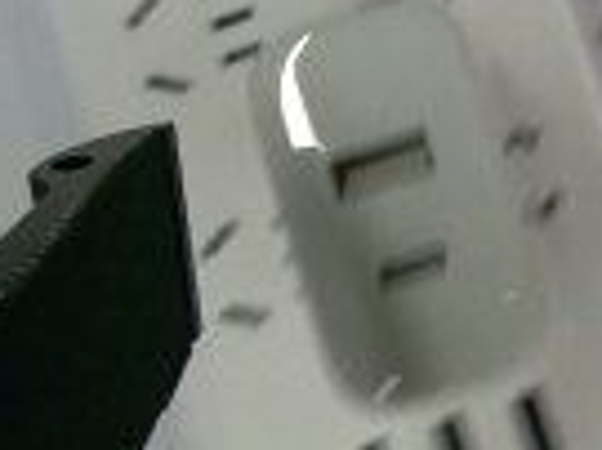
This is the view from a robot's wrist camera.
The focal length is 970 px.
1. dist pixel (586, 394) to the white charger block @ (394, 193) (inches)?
I get 1.8 inches.
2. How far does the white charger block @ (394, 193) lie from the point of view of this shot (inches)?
It's 6.5 inches away.
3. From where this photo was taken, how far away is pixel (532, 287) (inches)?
The camera is 6.3 inches from pixel (532, 287).
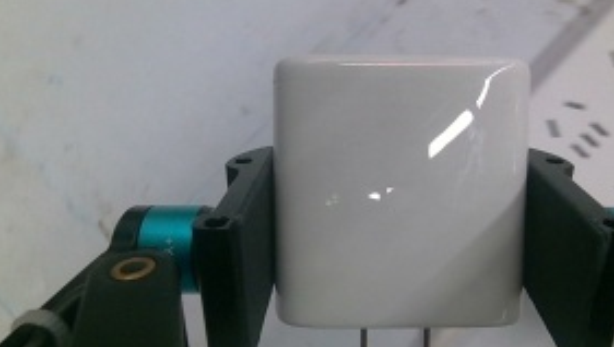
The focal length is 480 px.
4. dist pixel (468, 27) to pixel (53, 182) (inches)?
I get 8.4 inches.
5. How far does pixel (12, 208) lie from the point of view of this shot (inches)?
It's 9.3 inches away.
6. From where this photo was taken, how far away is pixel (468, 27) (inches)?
The camera is 8.9 inches from pixel (468, 27).
